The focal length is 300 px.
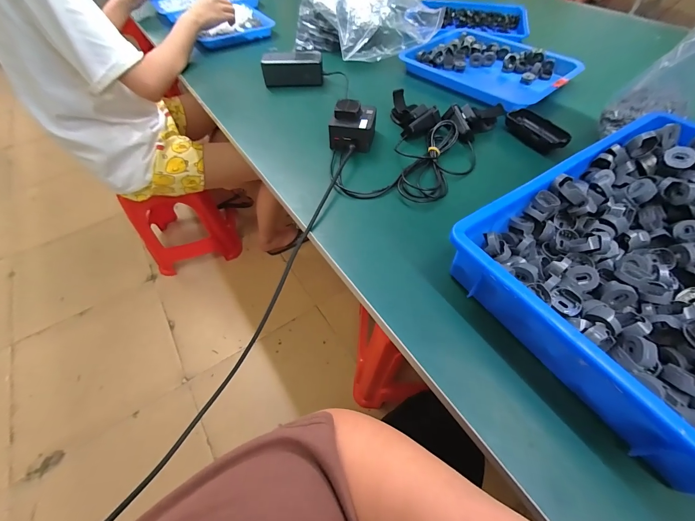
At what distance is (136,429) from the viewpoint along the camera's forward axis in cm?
92.4

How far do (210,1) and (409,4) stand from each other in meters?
0.49

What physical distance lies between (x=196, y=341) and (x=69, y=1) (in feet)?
3.01

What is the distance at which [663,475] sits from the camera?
23.9 centimetres

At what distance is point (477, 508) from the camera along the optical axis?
154 millimetres

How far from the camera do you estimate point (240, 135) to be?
55.3cm

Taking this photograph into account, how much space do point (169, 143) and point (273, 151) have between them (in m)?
0.50

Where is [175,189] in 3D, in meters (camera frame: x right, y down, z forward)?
(-0.509, -0.209, 0.878)

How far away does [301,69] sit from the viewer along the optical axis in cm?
64.9

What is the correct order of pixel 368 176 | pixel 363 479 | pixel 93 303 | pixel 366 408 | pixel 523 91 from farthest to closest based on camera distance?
pixel 93 303, pixel 366 408, pixel 523 91, pixel 368 176, pixel 363 479

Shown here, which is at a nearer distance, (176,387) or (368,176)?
(368,176)

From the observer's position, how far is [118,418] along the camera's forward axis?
943 millimetres

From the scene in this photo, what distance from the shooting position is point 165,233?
130.9 cm

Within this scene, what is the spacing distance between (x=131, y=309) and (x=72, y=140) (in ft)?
2.09

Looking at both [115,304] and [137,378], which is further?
[115,304]

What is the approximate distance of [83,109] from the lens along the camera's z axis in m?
0.71

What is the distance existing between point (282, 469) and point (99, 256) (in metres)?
1.36

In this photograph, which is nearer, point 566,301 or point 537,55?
point 566,301

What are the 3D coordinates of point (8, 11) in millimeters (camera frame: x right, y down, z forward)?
(-635, -466, 556)

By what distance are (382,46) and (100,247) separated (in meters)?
1.25

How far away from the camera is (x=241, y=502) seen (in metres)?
0.16

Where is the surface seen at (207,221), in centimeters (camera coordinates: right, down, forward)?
(-50.8, -14.0, 107.5)

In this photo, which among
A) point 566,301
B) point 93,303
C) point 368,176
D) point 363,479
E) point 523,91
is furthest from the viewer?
point 93,303
